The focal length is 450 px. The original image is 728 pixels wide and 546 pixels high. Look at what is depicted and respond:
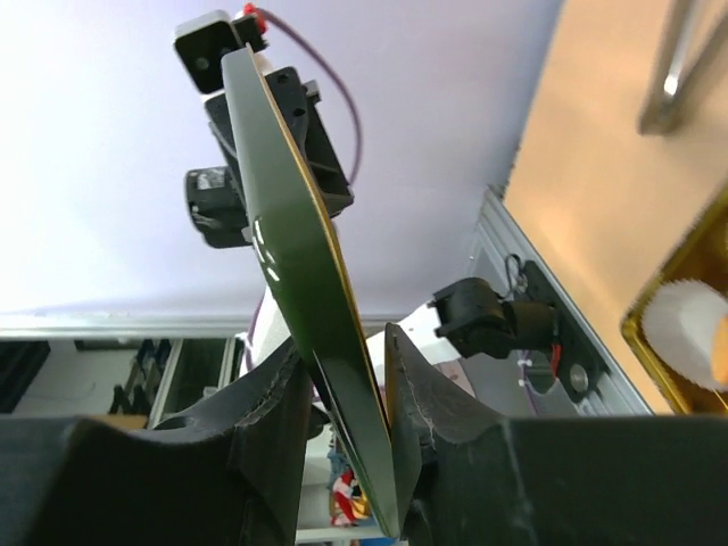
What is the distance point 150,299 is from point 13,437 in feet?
2.867

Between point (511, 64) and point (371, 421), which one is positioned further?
point (511, 64)

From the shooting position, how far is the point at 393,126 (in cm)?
68.1

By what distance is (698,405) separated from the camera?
33.1 centimetres

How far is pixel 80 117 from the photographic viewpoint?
62.4cm

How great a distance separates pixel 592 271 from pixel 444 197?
1.039 ft

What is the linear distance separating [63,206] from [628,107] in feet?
2.575

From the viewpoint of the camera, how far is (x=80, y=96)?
1.992ft

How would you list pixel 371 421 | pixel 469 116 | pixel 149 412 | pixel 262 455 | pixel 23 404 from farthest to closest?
pixel 23 404 → pixel 149 412 → pixel 469 116 → pixel 371 421 → pixel 262 455

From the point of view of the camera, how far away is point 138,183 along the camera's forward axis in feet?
2.256

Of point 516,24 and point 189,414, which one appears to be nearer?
point 189,414

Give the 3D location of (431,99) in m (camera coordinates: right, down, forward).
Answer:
(0.097, -0.261, 0.660)

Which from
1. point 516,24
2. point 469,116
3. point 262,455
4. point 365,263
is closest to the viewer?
point 262,455

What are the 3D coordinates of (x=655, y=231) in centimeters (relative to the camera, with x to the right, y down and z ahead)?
(27.1, -4.2, 41.6)

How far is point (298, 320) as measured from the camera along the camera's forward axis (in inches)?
3.93

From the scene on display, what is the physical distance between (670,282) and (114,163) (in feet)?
2.345

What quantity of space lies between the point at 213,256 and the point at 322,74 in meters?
0.360

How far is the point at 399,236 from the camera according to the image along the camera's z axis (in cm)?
80.8

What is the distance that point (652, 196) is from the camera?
420 mm

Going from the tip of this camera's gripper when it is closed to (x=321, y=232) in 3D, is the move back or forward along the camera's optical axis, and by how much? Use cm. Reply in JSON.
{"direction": "back", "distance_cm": 5.5}

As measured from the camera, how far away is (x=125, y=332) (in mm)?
822

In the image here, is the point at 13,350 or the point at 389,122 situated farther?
the point at 13,350

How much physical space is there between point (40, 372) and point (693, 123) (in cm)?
313.6

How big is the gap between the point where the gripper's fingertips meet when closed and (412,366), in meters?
0.050

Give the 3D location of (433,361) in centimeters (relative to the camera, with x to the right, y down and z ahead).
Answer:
(8.3, 10.3, 54.9)

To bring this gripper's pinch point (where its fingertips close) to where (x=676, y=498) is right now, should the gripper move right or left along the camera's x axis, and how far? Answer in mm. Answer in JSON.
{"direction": "right", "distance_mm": 26}

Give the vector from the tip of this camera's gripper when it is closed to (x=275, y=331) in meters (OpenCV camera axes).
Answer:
(-0.093, 0.041, 0.343)
